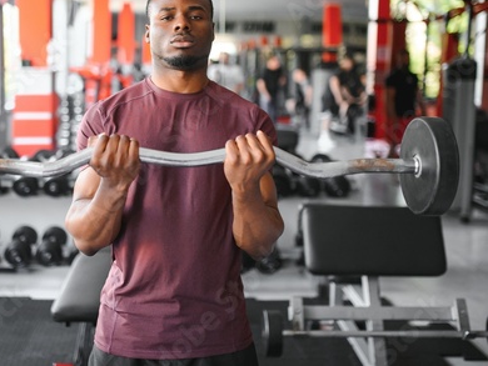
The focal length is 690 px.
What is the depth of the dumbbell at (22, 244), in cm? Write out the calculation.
Opposite edges: (27, 225), (14, 268)
Physical size ≈ 22.0 cm
Apparent size = √((27 - 14)² + (268 - 225)²) = 45 px
Depth = focal length · physical size / apparent size = 690 · 22.0 / 45 = 337.3 cm
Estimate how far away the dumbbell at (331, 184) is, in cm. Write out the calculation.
Opposite edges: (312, 156), (346, 196)
Physical size ≈ 28.2 cm
Apparent size = √((346 - 312)² + (196 - 156)²) = 52 px
Depth = focal length · physical size / apparent size = 690 · 28.2 / 52 = 374.2 cm
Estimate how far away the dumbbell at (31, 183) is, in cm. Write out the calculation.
Opposite edges: (41, 150), (21, 196)
Physical size ≈ 26.0 cm
Apparent size = √((41 - 21)² + (196 - 150)²) = 50 px
Depth = focal length · physical size / apparent size = 690 · 26.0 / 50 = 358.8 cm
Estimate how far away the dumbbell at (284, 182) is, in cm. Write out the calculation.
Opposite edges: (276, 163), (286, 196)
Physical size ≈ 18.3 cm
Apparent size = √((286 - 276)² + (196 - 163)²) = 34 px
Depth = focal length · physical size / apparent size = 690 · 18.3 / 34 = 371.4 cm
